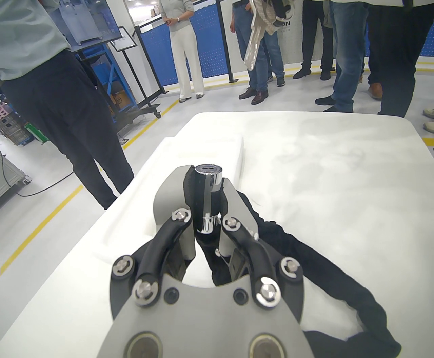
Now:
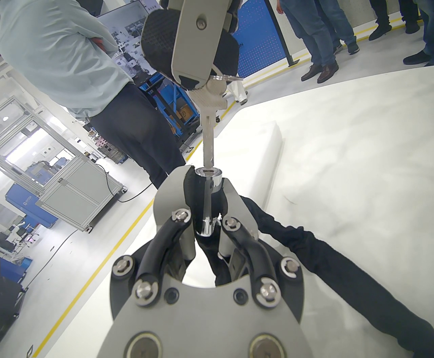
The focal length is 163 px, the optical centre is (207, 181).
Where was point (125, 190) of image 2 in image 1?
[28, 181]
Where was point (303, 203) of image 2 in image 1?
[267, 206]
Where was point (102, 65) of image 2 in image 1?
[36, 20]
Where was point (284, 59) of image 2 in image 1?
[226, 75]
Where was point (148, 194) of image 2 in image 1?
[62, 189]
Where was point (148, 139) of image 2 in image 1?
[80, 121]
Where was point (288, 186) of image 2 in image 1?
[253, 191]
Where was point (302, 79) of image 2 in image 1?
[239, 97]
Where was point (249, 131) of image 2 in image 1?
[216, 136]
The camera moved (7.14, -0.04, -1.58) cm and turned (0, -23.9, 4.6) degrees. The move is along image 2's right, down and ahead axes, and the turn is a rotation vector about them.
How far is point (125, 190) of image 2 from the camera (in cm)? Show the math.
In image 1: (28, 181)
Lens distortion: too large to triangulate
Depth: about 289.9 cm
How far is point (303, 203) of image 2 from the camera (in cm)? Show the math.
In image 1: (267, 206)
Lens distortion: small
Corrected for the turn = (267, 206) rotated by (0, 23.9, -4.6) degrees = (368, 204)
Shift in x = 368 - 303 = 65 px
Pixels from centre = 368 - 207 = 161 px
Depth = (focal length * move right - pixels from centre * move ahead) / shift = (163 * 7.14 - 161 * (-1.58)) / 65 = (1163.82 - (-254.38)) / 65 = 1418.2 / 65 = 21.8 cm
